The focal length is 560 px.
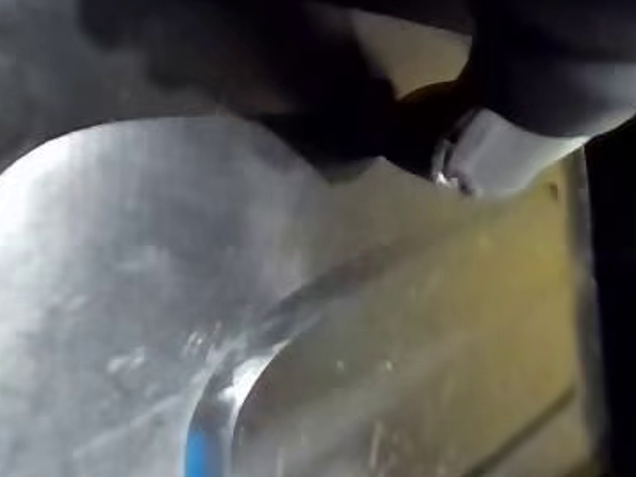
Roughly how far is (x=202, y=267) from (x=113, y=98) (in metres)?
0.027

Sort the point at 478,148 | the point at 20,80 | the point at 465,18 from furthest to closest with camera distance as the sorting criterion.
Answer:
the point at 465,18 > the point at 478,148 > the point at 20,80

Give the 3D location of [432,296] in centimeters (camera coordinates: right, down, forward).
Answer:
(2.4, 1.3, 12.4)

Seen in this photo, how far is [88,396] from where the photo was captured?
0.230 feet

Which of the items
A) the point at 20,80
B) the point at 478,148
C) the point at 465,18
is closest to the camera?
the point at 20,80

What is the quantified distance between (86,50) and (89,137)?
0.011 m

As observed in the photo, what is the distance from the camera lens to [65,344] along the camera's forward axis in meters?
0.068

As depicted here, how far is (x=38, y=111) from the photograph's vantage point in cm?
6.5

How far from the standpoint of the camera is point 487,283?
0.140 meters

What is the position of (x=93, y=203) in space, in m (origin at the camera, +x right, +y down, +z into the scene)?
(-0.030, -0.005, 0.070)

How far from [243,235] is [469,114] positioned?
41 mm

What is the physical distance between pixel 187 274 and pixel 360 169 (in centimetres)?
4.2

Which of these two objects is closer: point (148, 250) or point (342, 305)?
point (148, 250)

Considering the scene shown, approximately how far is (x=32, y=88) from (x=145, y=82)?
0.050 feet

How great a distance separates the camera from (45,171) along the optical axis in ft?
0.215

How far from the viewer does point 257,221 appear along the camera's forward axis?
0.292ft

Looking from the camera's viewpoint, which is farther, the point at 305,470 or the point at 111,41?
the point at 305,470

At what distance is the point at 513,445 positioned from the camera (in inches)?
5.86

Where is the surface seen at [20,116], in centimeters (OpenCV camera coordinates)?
(-3.6, -1.5, 6.4)

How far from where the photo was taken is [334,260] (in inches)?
4.00

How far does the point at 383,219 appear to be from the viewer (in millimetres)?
111

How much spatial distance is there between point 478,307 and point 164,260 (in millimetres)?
86

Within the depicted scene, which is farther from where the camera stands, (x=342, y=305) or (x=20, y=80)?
(x=342, y=305)
